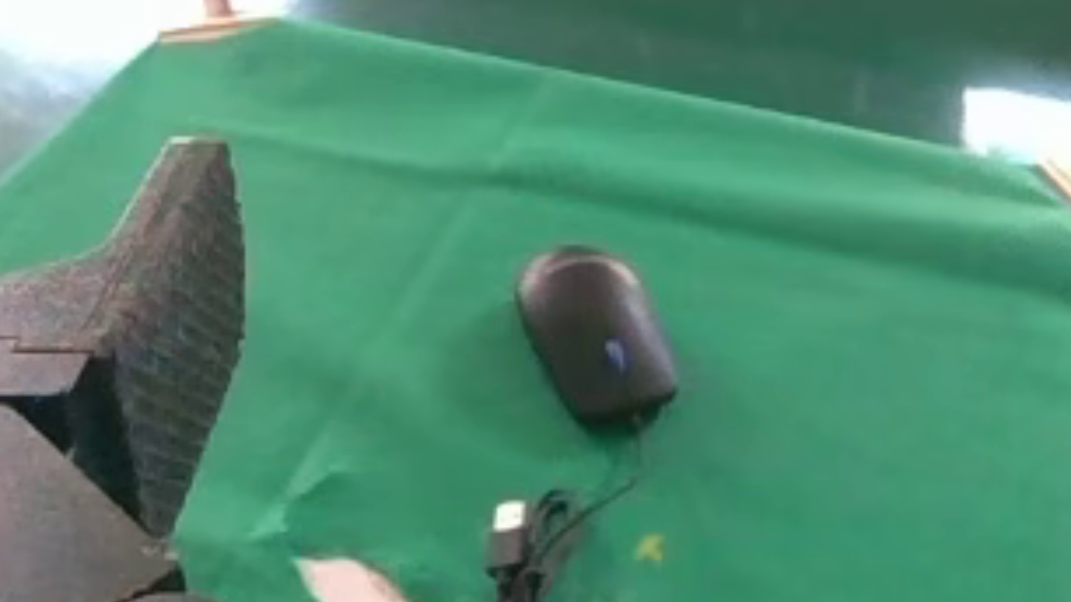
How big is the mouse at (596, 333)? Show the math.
Actual size ≈ 9.3 cm
Opposite edges: (560, 249), (636, 426)
Size in pixels = √((636 − 560)² + (426 − 249)²) = 193 px
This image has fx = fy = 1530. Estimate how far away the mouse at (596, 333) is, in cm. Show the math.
Depth = focal length × actual size ÷ size in pixels = 1530 × 9.3 ÷ 193 = 73.7 cm
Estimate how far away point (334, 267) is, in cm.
78.5
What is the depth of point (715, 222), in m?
0.82
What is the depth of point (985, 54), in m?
2.69
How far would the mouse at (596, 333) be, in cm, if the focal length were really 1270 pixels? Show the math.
Depth = focal length × actual size ÷ size in pixels = 1270 × 9.3 ÷ 193 = 61.2 cm
